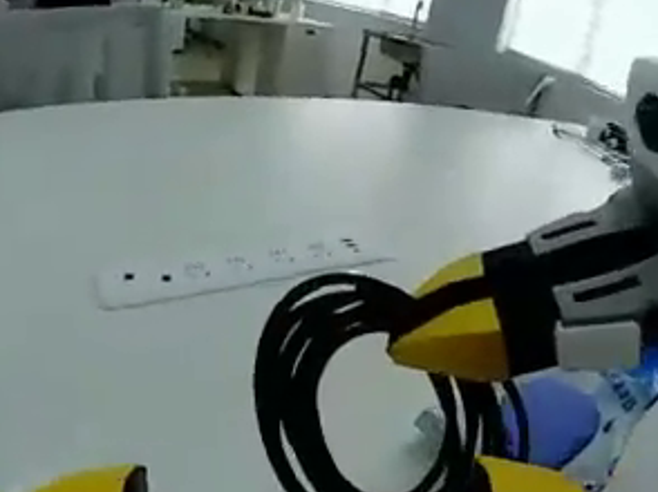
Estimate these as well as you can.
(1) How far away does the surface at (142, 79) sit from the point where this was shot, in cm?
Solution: 99.7 centimeters
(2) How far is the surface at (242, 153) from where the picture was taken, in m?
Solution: 0.674 meters
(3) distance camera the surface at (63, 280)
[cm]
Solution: 36.1 centimeters
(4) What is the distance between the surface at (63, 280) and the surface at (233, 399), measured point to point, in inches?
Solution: 7.5 inches
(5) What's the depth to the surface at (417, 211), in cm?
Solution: 61.0 centimeters
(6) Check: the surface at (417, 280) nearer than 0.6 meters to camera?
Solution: yes
